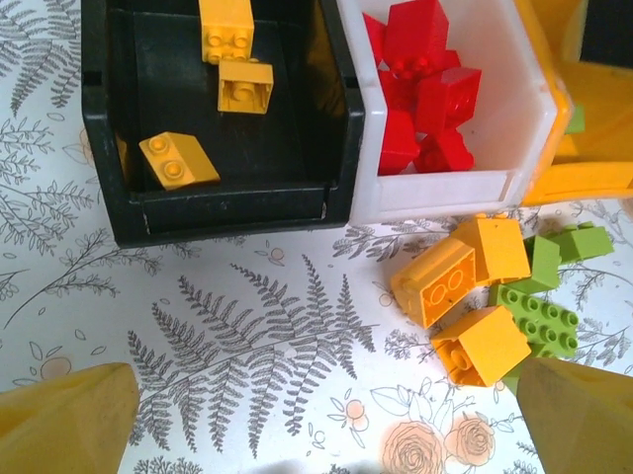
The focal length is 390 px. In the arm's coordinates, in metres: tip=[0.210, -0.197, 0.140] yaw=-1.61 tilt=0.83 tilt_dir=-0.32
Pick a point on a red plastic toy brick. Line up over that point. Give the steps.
Red plastic toy brick: at (447, 94)
Spot straight below the gripper: (258, 375)
Gap right in the picture ≈ 0.097 m
Gap up in the picture ≈ 0.158 m
Picture right, in the arm's axes = (cos(yaw), sin(yaw)) = (cos(-1.61), sin(-1.61)) = (-0.039, -0.999)
Picture up, in the arm's axes = (-sin(yaw), cos(yaw)) = (0.999, -0.039)
Move = gap right × picture right + gap up × picture up = 0.097 × (-0.039, -0.999) + 0.158 × (0.999, -0.039) = (0.154, -0.103) m
New position = tip + move = (0.210, -0.197) + (0.154, -0.103) = (0.364, -0.300) m
Length of the move = √(0.154² + (-0.103)²) = 0.185 m
Already lined up (within 0.02 m)? 0.185 ≥ 0.02, so no
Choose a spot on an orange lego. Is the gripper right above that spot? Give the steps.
Orange lego: at (485, 345)
Spot straight below the gripper: (258, 375)
Gap right in the picture ≈ 0.122 m
Gap up in the picture ≈ 0.015 m
Picture right, in the arm's axes = (cos(yaw), sin(yaw)) = (cos(-1.61), sin(-1.61)) = (-0.039, -0.999)
Picture up, in the arm's axes = (-sin(yaw), cos(yaw)) = (0.999, -0.039)
Move = gap right × picture right + gap up × picture up = 0.122 × (-0.039, -0.999) + 0.015 × (0.999, -0.039) = (0.010, -0.122) m
New position = tip + move = (0.210, -0.197) + (0.010, -0.122) = (0.220, -0.319) m
Length of the move = √(0.010² + (-0.122)²) = 0.122 m
Lined up (within 0.02 m)? 0.122 ≥ 0.02, so no
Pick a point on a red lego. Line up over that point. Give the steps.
Red lego: at (416, 35)
Spot straight below the gripper: (258, 375)
Gap right in the picture ≈ 0.084 m
Gap up in the picture ≈ 0.205 m
Picture right, in the arm's axes = (cos(yaw), sin(yaw)) = (cos(-1.61), sin(-1.61)) = (-0.039, -0.999)
Picture up, in the arm's axes = (-sin(yaw), cos(yaw)) = (0.999, -0.039)
Move = gap right × picture right + gap up × picture up = 0.084 × (-0.039, -0.999) + 0.205 × (0.999, -0.039) = (0.202, -0.092) m
New position = tip + move = (0.210, -0.197) + (0.202, -0.092) = (0.412, -0.289) m
Length of the move = √(0.202² + (-0.092)²) = 0.222 m
Already lined up (within 0.02 m)? 0.222 ≥ 0.02, so no
